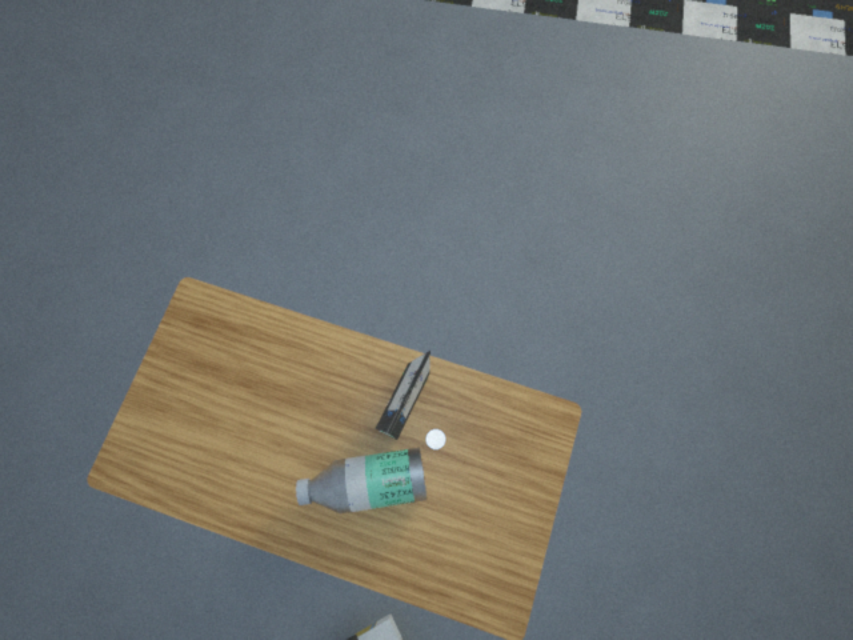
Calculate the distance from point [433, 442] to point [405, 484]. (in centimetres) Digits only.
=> 8.5
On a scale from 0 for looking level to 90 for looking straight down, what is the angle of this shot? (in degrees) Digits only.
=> 75
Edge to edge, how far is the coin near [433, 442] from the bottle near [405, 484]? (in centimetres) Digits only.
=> 1.7
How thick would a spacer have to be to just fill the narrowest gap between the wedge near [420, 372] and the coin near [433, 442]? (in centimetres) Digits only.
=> 3.2
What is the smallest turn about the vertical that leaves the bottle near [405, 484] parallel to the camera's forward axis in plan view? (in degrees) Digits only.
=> 82
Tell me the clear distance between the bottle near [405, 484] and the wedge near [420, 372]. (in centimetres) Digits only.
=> 1.4
